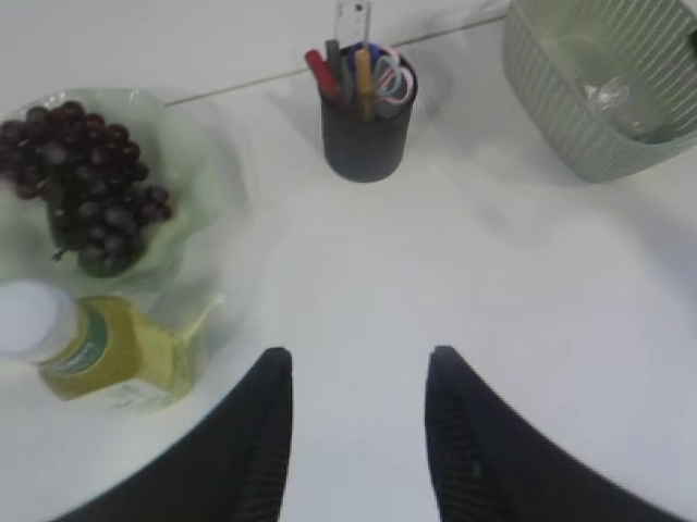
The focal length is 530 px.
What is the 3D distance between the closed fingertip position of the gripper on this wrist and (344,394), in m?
0.34

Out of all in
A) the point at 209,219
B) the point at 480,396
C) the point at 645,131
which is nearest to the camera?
the point at 480,396

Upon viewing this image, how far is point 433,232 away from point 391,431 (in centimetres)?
18.3

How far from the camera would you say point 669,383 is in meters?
0.46

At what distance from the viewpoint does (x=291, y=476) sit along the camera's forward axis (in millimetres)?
422

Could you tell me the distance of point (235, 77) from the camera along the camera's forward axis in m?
0.57

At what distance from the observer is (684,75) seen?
528 millimetres

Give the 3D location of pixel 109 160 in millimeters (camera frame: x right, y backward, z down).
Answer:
(-203, -457, -70)

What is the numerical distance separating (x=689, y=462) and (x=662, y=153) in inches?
9.97

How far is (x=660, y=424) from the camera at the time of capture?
44.2cm

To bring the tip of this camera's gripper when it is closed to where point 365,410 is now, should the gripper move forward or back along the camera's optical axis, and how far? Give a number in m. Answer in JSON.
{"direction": "forward", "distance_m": 0.321}

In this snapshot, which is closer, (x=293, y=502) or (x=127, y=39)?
(x=293, y=502)

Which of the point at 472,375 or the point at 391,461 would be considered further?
the point at 391,461

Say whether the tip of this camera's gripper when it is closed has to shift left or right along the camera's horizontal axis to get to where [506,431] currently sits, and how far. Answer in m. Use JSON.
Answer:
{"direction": "right", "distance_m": 0.022}

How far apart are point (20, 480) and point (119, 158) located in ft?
0.88

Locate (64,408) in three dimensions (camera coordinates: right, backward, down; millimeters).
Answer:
(-231, -439, 134)

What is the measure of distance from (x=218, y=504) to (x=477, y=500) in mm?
38

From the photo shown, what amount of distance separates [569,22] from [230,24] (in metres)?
0.37

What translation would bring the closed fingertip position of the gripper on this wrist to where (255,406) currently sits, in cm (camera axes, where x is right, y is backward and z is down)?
(-1.8, 3.0, -0.4)

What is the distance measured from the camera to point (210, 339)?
1.515 feet

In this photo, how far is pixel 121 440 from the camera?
431 mm

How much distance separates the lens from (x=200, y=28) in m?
0.59

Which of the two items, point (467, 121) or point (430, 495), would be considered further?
point (467, 121)

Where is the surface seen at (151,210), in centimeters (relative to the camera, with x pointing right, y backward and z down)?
(-17.4, -47.4, -2.9)

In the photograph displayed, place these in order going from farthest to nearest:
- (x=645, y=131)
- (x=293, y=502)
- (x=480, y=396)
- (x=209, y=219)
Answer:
1. (x=645, y=131)
2. (x=209, y=219)
3. (x=293, y=502)
4. (x=480, y=396)

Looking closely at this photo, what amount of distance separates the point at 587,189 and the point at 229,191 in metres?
0.35

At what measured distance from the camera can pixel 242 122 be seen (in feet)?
1.80
